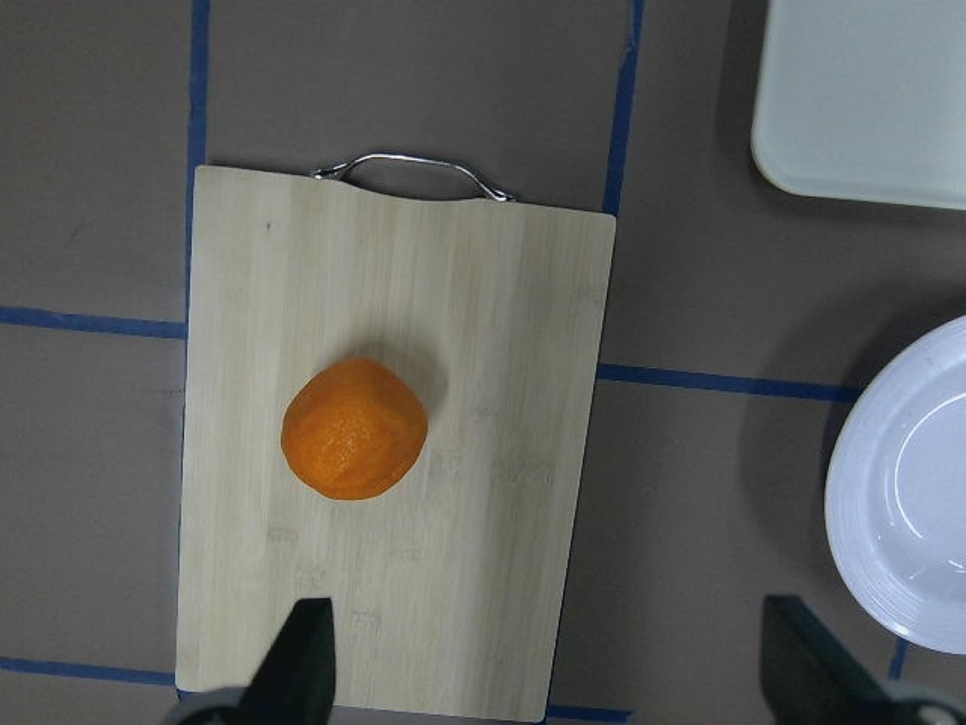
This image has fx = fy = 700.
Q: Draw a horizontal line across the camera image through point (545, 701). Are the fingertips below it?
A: No.
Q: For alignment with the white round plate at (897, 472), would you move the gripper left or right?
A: Right, no doubt.
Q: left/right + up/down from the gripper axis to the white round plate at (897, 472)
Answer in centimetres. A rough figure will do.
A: Go 24 centimetres to the right and 4 centimetres down.
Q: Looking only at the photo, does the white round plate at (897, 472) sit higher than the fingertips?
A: Yes.
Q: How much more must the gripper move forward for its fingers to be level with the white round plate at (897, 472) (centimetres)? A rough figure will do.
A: Close to 28 centimetres.
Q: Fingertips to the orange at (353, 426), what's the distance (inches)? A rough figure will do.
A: Close to 8 inches.
